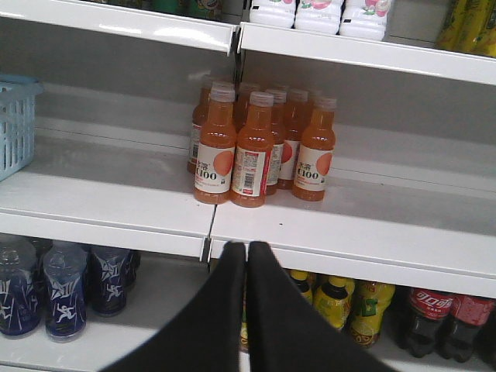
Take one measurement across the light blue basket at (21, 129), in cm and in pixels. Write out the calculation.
Physical size ≈ 16.5 cm
Edges: (21, 76), (21, 168)
Size in the image = 168 − 76 = 92 px
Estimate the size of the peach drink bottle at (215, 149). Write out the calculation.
Physical size ≈ 20.0 cm
Edges: (209, 203), (224, 86)
Size in the image = √((224 − 209)² + (203 − 86)²) = 118 px
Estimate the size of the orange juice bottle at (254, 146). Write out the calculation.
Physical size ≈ 19.7 cm
Edges: (246, 206), (262, 92)
Size in the image = √((262 − 246)² + (206 − 92)²) = 115 px
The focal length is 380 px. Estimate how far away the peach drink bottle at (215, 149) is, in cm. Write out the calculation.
Distance from the camera = focal length × physical size / size in the image = 380 × 20.0 / 118 = 64.4 cm
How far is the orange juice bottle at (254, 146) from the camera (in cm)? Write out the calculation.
Distance from the camera = focal length × physical size / size in the image = 380 × 19.7 / 115 = 65.1 cm
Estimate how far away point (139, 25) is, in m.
0.458
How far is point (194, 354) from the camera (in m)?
0.062
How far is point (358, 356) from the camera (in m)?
0.063
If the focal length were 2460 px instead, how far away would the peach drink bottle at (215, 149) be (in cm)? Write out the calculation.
Distance from the camera = focal length × physical size / size in the image = 2460 × 20.0 / 118 = 416.9 cm
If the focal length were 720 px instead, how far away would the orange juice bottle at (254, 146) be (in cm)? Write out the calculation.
Distance from the camera = focal length × physical size / size in the image = 720 × 19.7 / 115 = 123.3 cm
